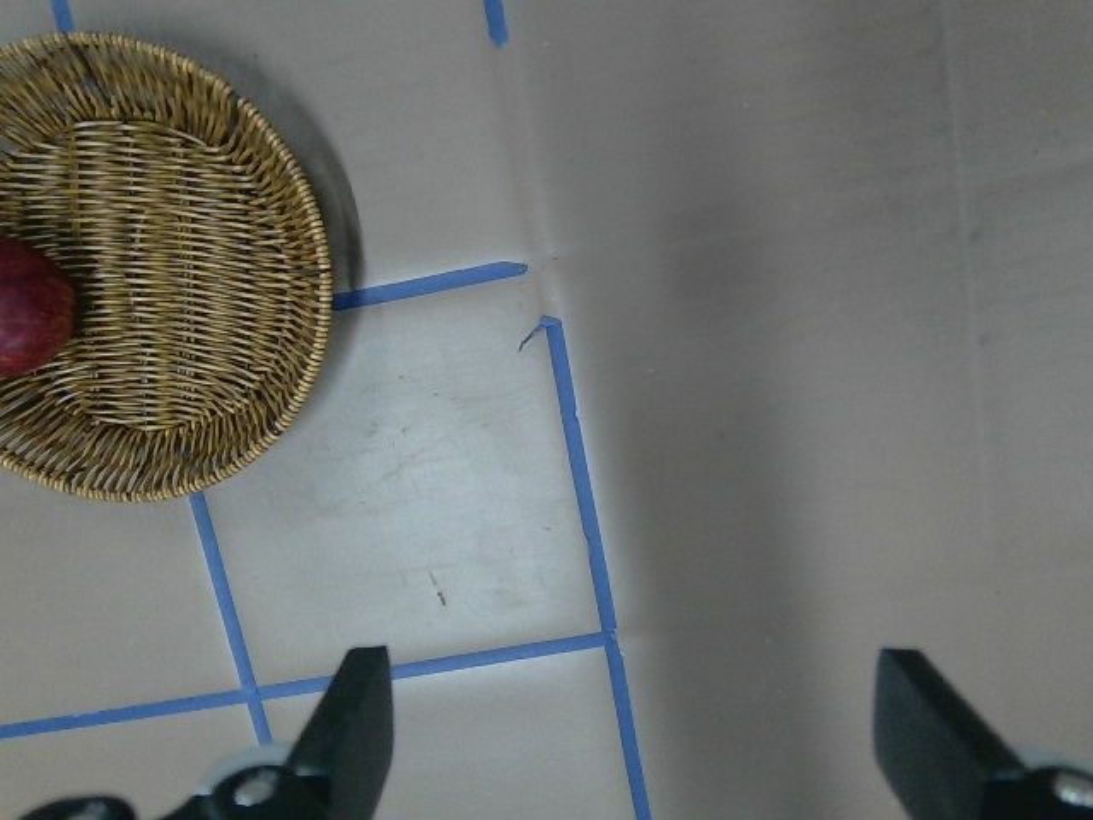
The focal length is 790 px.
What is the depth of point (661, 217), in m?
0.45
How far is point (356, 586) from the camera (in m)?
0.49
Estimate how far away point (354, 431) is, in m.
0.47
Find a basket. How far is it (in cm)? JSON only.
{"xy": [188, 325], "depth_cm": 45.7}
